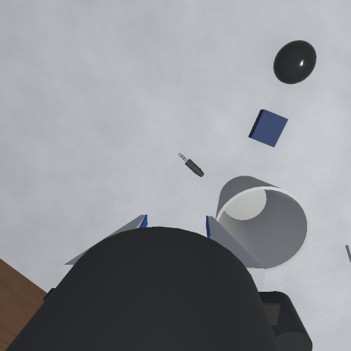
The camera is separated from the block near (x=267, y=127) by 0.23 m.
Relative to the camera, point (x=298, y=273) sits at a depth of 0.30 m.
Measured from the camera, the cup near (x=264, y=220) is 0.26 m away.
